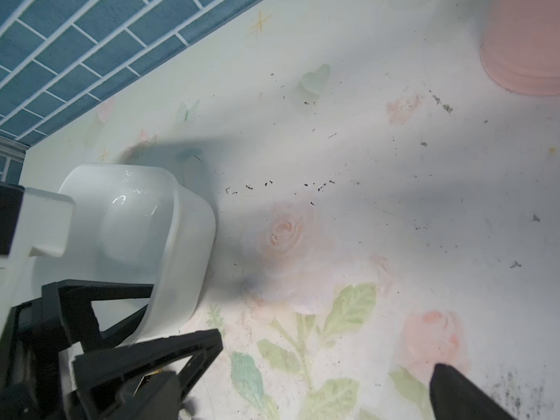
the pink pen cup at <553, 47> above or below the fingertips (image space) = above
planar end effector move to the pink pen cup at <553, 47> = right 16.2 cm, then up 11.0 cm
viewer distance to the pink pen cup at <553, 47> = 16.9 cm
